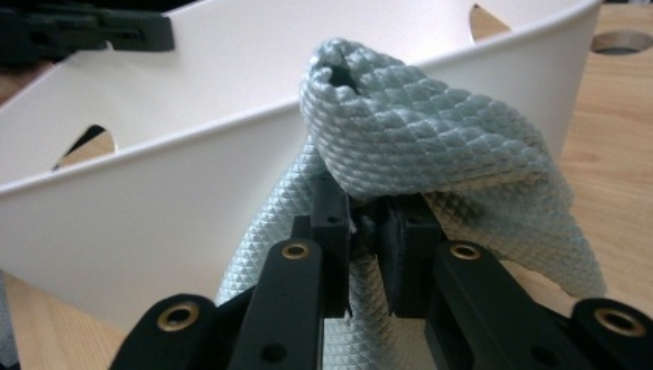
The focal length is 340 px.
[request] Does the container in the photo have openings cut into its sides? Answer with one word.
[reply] Yes
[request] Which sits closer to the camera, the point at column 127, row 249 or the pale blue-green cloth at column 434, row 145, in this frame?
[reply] pale blue-green cloth at column 434, row 145
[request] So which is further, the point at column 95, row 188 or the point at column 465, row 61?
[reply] point at column 95, row 188
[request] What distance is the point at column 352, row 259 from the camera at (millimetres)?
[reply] 96
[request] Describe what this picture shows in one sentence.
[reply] A black gripper is pinching a pale blue-green textured cloth in front of a white plastic container with cut-out openings, on a light wooden surface.
